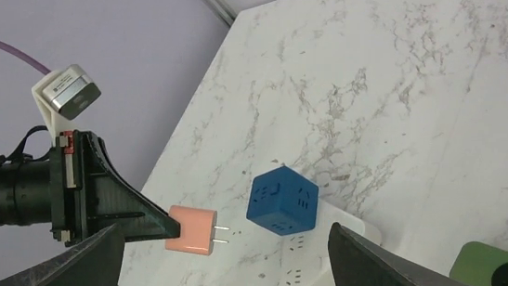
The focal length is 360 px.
[request] For a 1 inch opening, is the blue cube narrow enough?
[reply] no
[request] Who's farther from the camera here, the blue cube or the plug at (197, 222)?
[reply] blue cube
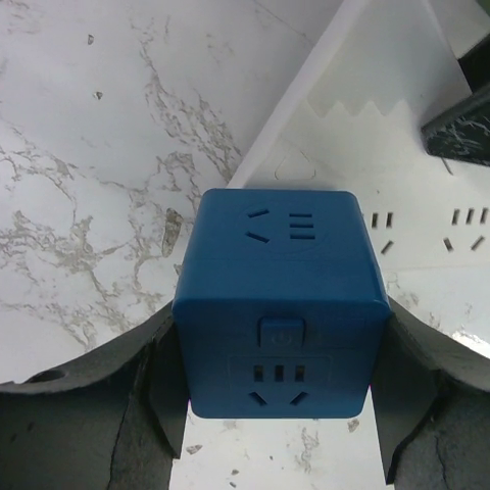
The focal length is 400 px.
[request] For a 1 inch opening, is the plug narrow enough?
[reply] no
